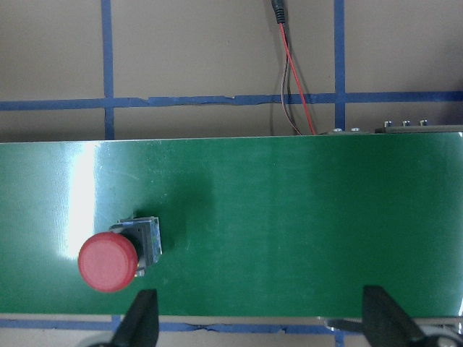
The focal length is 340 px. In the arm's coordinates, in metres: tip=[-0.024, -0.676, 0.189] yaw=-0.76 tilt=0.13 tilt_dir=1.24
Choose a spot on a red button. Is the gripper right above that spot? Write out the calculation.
Red button: at (108, 260)
Going straight down, the gripper lands at: (255, 244)
Gap right in the picture ≈ -0.097 m
Gap up in the picture ≈ 0.003 m
Picture right, in the arm's axes = (cos(yaw), sin(yaw)) = (cos(-0.76), sin(-0.76)) = (0.725, -0.689)
Picture up, in the arm's axes = (-sin(yaw), cos(yaw)) = (0.689, 0.725)
Move = gap right · picture right + gap up · picture up = -0.097 · (0.725, -0.689) + 0.003 · (0.689, 0.725) = (-0.068, 0.069) m
Goal = tip + move = (-0.024, -0.676) + (-0.068, 0.069) = (-0.092, -0.607) m
Length of the move = √((-0.068)² + 0.069²) = 0.097 m
Lined up (within 0.02 m)? 0.097 ≥ 0.02, so no
